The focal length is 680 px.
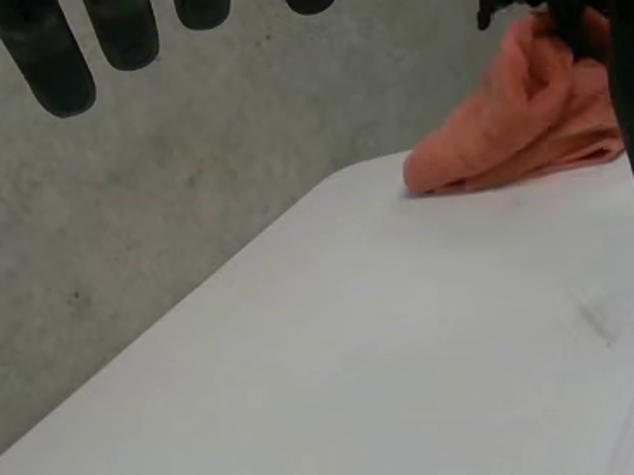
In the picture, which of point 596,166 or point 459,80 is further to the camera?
point 459,80

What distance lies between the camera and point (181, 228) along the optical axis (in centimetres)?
80.3

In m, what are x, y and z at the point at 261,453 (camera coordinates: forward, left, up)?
(0.421, 0.035, -0.136)

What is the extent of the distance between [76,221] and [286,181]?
1.031ft

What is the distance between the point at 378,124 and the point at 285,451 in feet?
2.51

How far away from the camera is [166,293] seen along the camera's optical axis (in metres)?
0.78

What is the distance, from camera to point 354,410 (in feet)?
1.37

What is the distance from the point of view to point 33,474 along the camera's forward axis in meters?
0.55

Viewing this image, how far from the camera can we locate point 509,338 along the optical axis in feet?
1.35

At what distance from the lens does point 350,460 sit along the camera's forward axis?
0.37 meters

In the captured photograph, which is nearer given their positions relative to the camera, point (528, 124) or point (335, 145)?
point (528, 124)

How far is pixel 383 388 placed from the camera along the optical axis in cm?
42.3

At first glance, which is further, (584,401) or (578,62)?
(578,62)

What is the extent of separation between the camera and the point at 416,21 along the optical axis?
47.70 inches

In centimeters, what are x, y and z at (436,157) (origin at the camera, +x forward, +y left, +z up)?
(66.3, -11.7, 7.8)

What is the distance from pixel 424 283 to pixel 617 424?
9.15 inches

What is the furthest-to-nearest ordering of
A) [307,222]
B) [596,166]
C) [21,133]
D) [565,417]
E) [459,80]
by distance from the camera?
[459,80] → [307,222] → [21,133] → [596,166] → [565,417]

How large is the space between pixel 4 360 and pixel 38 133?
22.9 cm

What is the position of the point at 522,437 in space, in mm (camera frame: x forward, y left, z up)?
(329, -102, -100)

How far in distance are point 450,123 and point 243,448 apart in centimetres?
38.5

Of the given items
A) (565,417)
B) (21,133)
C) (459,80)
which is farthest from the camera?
(459,80)

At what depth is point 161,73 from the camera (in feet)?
2.65

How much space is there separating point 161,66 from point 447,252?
17.33 inches
